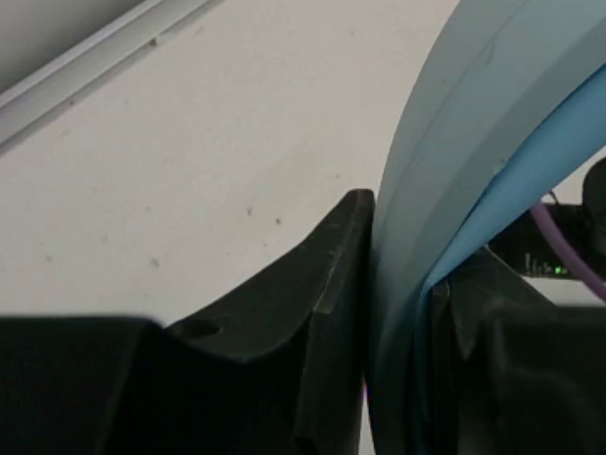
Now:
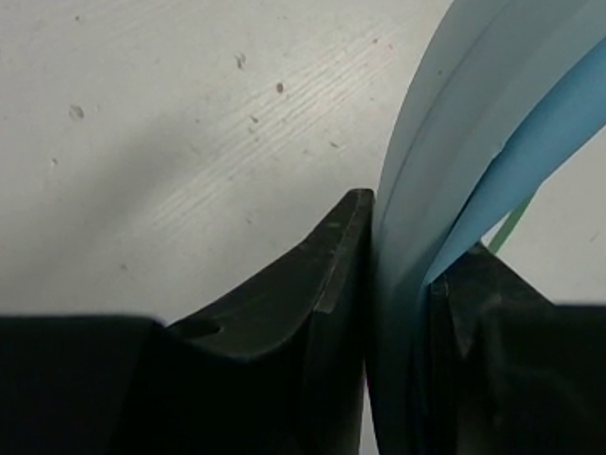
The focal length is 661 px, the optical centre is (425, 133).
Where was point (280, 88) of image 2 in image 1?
[278, 221]
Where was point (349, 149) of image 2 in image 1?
hidden
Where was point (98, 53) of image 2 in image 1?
[162, 225]
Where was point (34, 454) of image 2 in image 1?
on the gripper
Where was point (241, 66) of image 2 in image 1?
[251, 213]
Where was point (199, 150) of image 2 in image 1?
[232, 271]
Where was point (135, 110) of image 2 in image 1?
[189, 254]
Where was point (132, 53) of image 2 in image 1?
[182, 220]
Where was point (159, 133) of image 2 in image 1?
[205, 266]
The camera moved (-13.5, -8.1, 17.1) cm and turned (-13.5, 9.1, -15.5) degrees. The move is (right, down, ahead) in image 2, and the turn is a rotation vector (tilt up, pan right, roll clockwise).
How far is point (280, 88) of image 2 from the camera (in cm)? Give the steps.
Same point in image 1: (278, 221)
Lens distortion: small
Without the rotation = (278, 221) rotated by (13.5, -9.1, 15.5) degrees = (165, 7)
Disparity in x = 165 − 280 = -115 px
Pixels from centre = 165 − 425 = -260 px
Depth = (focal length × move right − pixels from centre × move ahead) ÷ disparity = (661 × (-13.5) − (-260) × 17.1) ÷ (-115) = (-8923.5 − (-4446)) ÷ (-115) = -4477.5 ÷ (-115) = 38.9 cm
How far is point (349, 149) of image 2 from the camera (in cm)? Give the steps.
Same point in image 1: hidden, so can't triangulate
Estimated depth ≈ 40.3 cm
